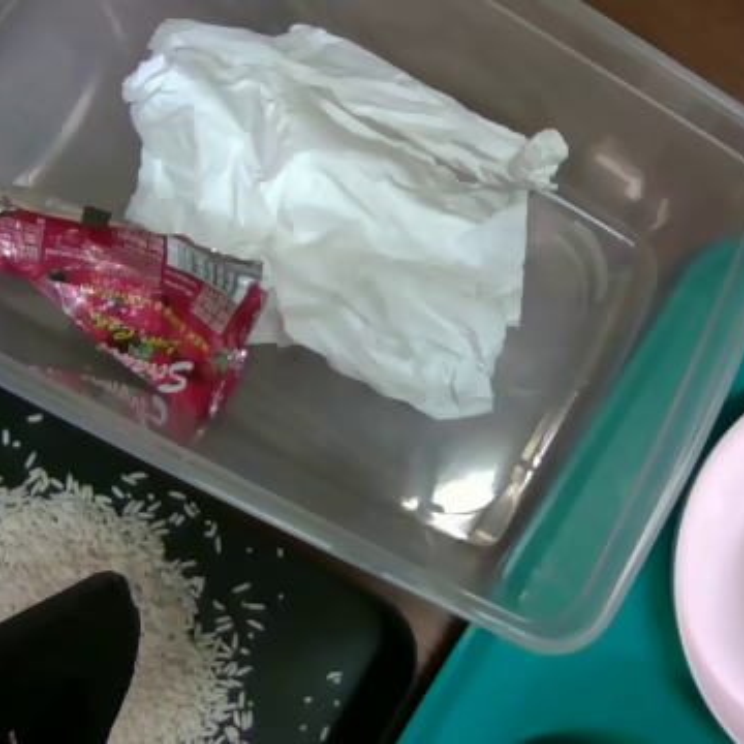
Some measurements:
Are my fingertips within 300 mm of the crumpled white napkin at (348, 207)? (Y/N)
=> Y
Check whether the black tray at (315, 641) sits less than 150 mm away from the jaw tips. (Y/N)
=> N
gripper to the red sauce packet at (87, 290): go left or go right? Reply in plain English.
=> Looks like left.
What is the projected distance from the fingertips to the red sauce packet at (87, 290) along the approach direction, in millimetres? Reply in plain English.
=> 174 mm from the fingertips.
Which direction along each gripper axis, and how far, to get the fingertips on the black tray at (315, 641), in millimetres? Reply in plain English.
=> Shift 60 mm left, 149 mm down and 130 mm forward.
